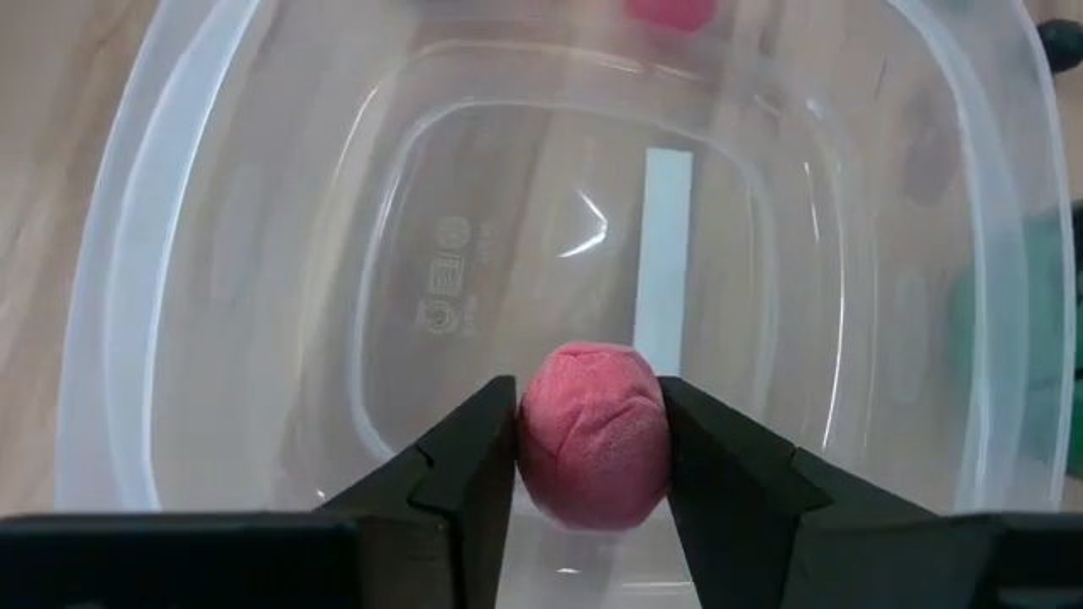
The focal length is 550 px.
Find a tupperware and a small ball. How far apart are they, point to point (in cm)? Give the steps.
Tupperware: pixel (222, 220), depth ≈ 14.4 cm
Small ball: pixel (591, 433), depth ≈ 8.9 cm
Difference across the image ≈ 10.3 cm
Depth difference = 14.4 - 8.9 = 5.5 cm
Distance = sqrt(difference across the image^2 + depth difference^2) = sqrt(10.3^2 + 5.5^2) = 11.7 cm
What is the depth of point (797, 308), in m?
0.148
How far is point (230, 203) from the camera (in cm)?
14.5
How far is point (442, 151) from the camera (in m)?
0.149
